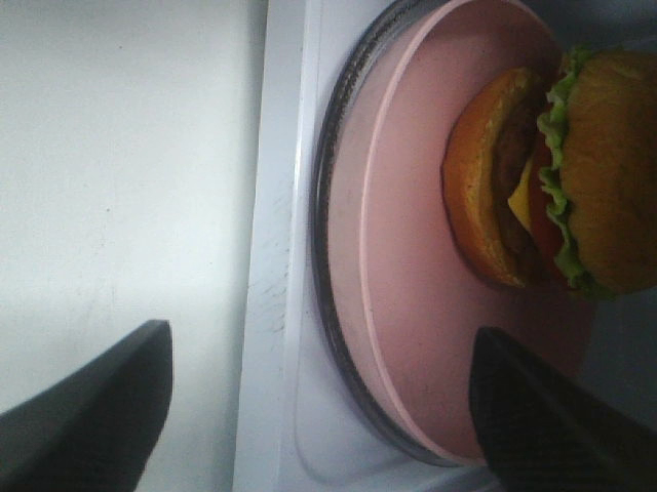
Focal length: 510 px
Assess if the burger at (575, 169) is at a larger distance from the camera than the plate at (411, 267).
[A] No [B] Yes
A
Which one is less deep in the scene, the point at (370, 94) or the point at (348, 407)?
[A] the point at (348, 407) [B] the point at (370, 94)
B
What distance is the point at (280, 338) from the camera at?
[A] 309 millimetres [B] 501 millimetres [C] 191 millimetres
C
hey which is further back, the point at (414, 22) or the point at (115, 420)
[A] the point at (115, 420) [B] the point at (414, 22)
B
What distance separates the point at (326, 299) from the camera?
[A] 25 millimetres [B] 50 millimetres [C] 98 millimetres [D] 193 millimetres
D
